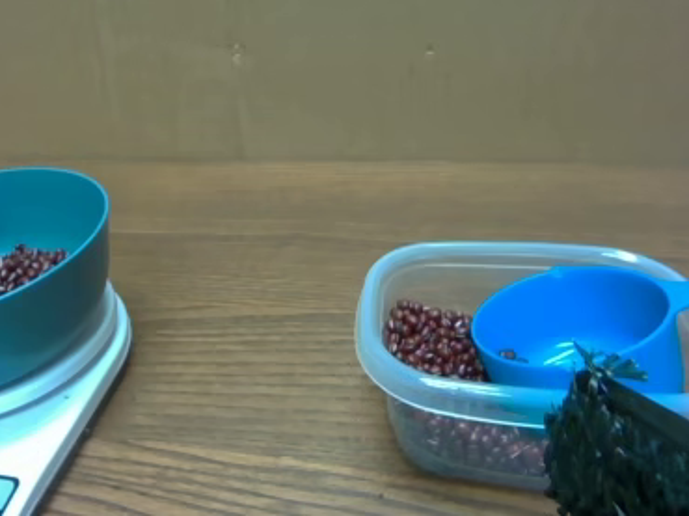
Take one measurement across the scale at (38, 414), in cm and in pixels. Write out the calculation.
Actual size ≈ 4.6 cm
Edge pixels: (11, 385), (85, 435)
Size in pixels = sqrt((85 - 11)^2 + (435 - 385)^2) = 89 px
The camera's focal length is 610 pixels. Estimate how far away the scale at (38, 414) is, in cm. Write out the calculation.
Distance = focal length * actual size / size in pixels = 610 * 4.6 / 89 = 31.5 cm
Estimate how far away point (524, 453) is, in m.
0.258
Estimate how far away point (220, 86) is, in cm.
62.9
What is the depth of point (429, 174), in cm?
58.9
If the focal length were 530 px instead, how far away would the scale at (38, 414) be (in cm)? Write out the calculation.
Distance = focal length * actual size / size in pixels = 530 * 4.6 / 89 = 27.4 cm
